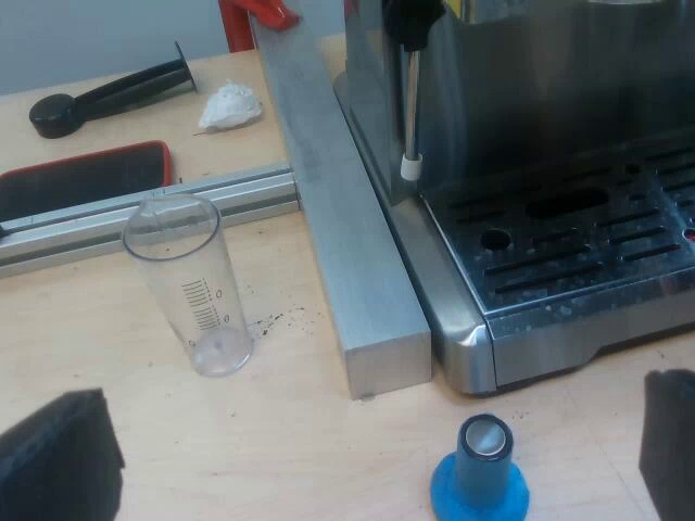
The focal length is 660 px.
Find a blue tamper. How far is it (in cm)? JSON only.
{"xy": [481, 474], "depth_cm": 30.5}
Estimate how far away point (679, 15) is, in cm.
39.9
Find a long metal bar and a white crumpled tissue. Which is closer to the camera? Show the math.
Long metal bar: at (338, 240), depth ≈ 42.6 cm
White crumpled tissue: at (231, 105), depth ≈ 60.5 cm
Compare the depths: 42.6 < 60.5
Answer: long metal bar
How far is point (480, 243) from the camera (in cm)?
40.5
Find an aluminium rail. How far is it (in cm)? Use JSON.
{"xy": [81, 234], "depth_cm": 49.8}
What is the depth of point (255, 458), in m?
0.382
